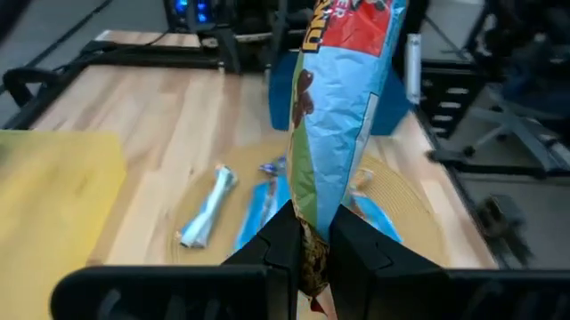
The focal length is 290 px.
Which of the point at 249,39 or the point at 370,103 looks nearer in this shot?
the point at 370,103

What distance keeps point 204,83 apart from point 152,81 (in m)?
0.112

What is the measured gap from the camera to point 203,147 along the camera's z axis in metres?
0.495

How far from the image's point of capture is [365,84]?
81mm

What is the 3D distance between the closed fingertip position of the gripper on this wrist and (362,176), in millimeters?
345

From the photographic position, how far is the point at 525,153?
1.847 meters

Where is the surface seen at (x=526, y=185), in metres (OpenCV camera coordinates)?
(1.388, 0.130, 1.652)

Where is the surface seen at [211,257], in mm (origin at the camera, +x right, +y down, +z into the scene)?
(-95, 119, 362)

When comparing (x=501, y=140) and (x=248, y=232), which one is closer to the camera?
(x=248, y=232)

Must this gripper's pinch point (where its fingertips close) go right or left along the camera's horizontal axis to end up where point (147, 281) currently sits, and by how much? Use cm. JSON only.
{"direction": "left", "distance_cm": 2.7}

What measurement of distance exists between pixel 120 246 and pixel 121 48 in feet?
1.761

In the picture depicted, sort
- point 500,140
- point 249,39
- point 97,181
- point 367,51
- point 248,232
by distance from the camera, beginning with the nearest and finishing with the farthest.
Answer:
point 367,51
point 248,232
point 97,181
point 249,39
point 500,140

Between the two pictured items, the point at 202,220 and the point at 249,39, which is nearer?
the point at 202,220

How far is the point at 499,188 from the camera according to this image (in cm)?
162.5

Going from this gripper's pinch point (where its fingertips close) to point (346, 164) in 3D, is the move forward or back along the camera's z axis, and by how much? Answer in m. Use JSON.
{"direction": "back", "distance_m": 0.026}

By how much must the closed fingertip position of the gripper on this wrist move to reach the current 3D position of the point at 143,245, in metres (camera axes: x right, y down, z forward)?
(-0.193, 0.087, 0.257)

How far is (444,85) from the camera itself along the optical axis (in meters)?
0.711

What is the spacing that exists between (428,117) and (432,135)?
25.7 cm

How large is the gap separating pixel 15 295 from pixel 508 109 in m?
2.463

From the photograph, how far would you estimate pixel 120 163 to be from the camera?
1.371 ft

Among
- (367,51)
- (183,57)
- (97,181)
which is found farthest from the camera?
(183,57)

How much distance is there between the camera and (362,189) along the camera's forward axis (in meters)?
0.444

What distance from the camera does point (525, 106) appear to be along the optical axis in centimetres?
151.9

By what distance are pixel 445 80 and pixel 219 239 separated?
25.68 inches

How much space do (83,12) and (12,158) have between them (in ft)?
11.192

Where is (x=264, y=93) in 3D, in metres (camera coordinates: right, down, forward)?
(-0.047, -0.148, 0.616)

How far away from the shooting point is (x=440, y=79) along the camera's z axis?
701mm
